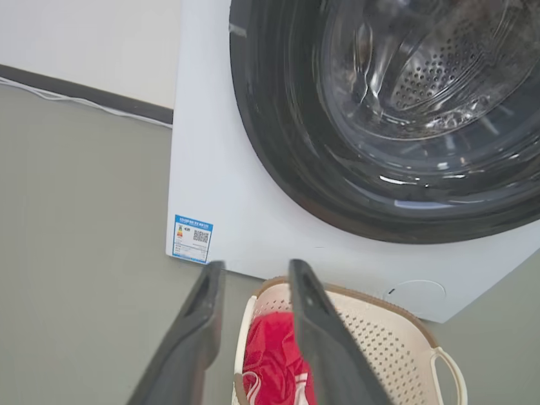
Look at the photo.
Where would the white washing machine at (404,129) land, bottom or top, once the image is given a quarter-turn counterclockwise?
top

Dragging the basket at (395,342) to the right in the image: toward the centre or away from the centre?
away from the centre

